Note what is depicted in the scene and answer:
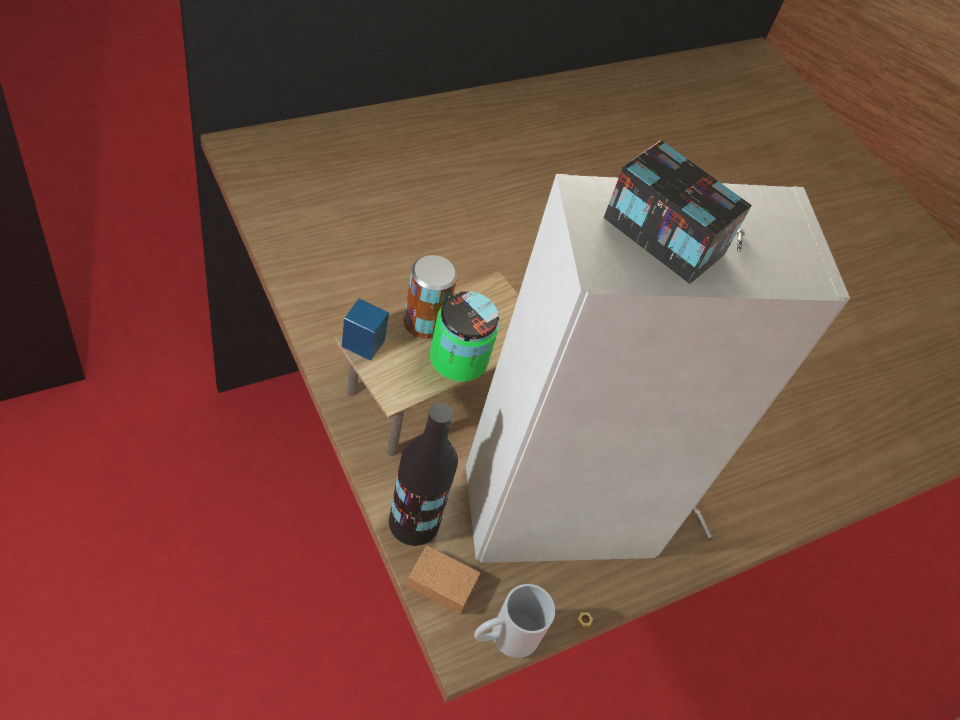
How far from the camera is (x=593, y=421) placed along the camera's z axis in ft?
3.616

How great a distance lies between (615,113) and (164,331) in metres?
1.347

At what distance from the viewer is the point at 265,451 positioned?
2436 mm

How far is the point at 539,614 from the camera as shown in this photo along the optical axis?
1327mm

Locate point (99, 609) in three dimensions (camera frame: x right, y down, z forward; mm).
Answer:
(-849, 557, 2135)

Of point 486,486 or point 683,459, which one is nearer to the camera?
point 683,459

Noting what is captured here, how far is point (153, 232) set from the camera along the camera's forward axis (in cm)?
279.6

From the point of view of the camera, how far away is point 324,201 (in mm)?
1771

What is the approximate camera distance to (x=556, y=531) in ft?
4.383

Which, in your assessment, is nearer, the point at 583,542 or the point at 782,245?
the point at 782,245

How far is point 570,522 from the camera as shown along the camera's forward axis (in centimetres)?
131.7

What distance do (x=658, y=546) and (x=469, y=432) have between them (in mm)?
342

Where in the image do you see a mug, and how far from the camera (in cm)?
(527,615), 135.7 cm

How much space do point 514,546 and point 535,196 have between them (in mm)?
779

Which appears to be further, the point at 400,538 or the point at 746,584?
the point at 746,584

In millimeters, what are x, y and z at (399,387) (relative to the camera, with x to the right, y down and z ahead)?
(-116, 40, 1379)

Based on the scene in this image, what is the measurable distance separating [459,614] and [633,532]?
10.74 inches

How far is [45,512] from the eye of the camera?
2.245m

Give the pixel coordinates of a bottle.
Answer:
(424, 480)
